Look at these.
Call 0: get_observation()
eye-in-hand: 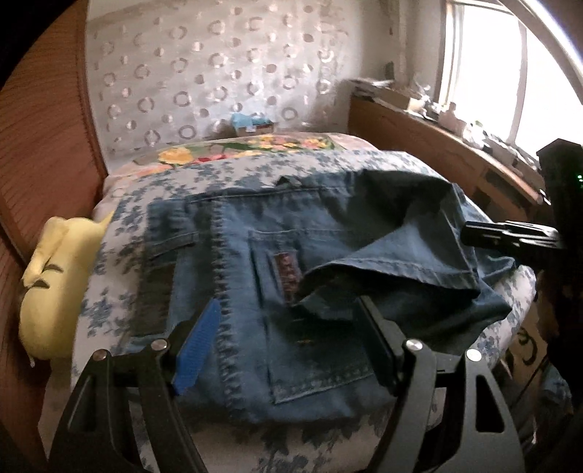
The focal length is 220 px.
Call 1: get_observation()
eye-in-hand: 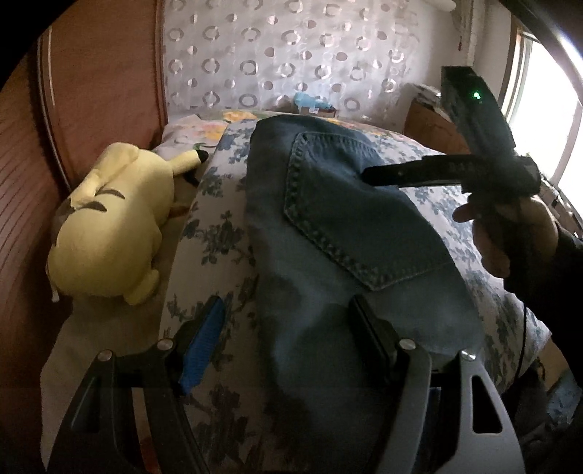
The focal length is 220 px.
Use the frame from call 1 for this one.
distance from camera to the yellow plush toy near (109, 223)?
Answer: 0.271 meters
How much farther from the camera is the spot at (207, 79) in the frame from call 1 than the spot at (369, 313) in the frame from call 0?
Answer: 1.359 meters
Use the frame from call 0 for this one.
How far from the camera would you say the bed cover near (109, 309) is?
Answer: 0.171 meters
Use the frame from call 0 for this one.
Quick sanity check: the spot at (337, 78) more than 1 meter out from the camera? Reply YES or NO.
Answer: YES
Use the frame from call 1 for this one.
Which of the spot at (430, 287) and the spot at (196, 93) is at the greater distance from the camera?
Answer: The spot at (196, 93)
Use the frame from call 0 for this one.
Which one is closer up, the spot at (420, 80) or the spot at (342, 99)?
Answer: The spot at (420, 80)
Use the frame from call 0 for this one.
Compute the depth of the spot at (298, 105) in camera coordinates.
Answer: 1.804 meters
